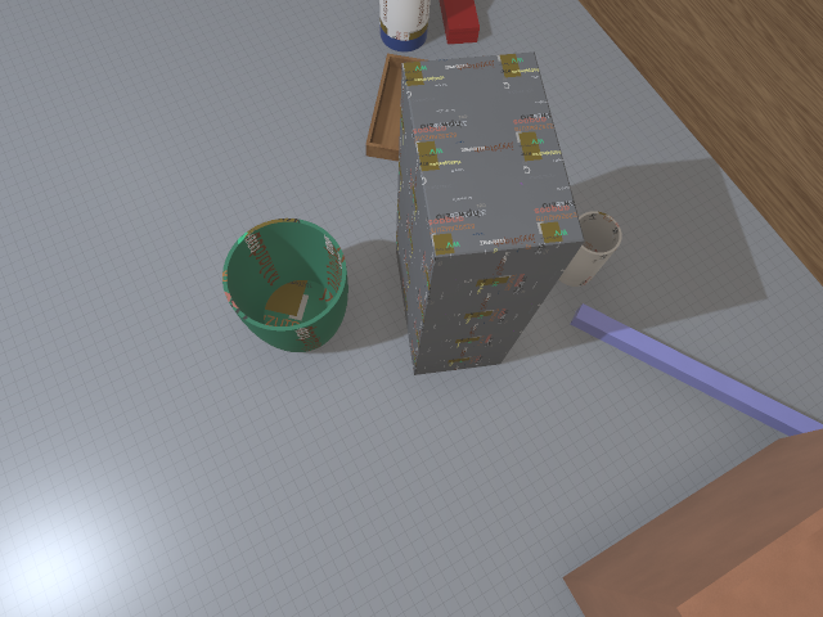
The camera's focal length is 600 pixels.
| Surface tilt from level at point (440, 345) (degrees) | 90 |
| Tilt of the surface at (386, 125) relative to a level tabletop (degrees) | 0 |
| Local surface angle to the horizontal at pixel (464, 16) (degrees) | 0 |
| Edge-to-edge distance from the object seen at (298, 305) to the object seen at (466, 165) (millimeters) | 43 |
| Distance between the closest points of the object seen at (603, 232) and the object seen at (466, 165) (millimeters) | 61 |
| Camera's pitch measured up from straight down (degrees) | 21 |
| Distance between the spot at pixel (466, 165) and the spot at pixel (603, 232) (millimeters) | 231 |
